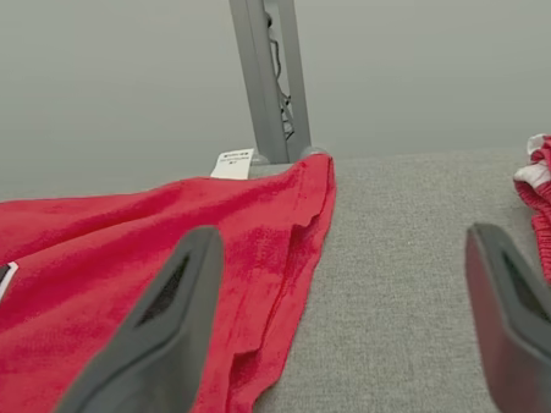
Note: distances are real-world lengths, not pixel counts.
(1) how far apart point (415, 130) and point (56, 47)
Solution: 41.8 centimeters
(2) Check the photo: how much farther is point (53, 168) than point (343, 395)?
Solution: 54.4 centimeters
(3) Depth reading at point (357, 56)?
Solution: 67.1 centimeters
